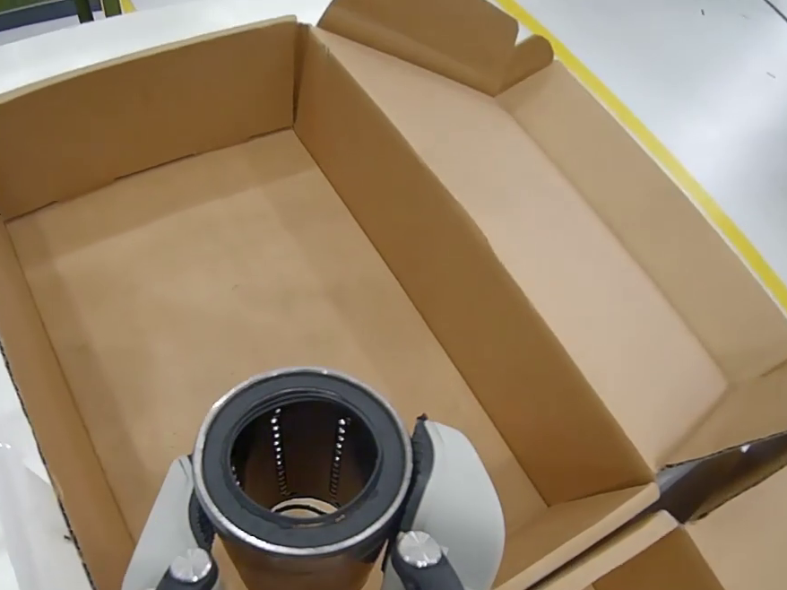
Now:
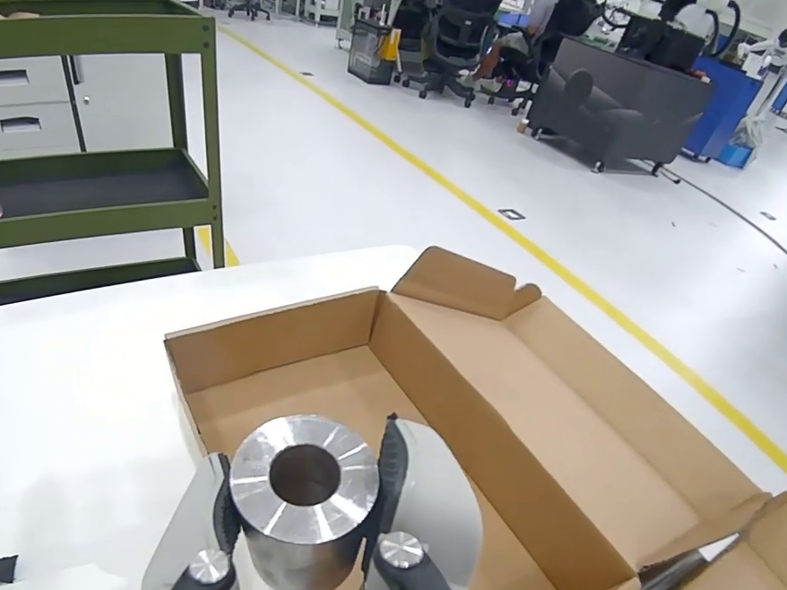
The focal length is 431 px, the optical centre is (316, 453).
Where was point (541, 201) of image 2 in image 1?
out of view
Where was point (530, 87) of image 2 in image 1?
out of view
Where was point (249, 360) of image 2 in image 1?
[101, 157]
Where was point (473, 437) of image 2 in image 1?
[441, 270]
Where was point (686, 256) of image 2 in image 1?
[714, 51]
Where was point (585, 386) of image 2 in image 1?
[602, 196]
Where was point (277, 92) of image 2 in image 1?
out of view
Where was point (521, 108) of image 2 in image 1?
out of view
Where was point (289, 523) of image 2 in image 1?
moved
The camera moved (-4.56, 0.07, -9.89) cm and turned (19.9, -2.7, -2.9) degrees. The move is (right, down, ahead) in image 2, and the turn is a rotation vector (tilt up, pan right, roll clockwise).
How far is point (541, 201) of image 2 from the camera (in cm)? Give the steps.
Match in image 1: out of view, so can't triangulate
Estimated depth ≈ 214.0 cm
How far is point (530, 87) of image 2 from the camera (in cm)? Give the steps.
Match in image 1: out of view, so can't triangulate
Estimated depth ≈ 319.1 cm
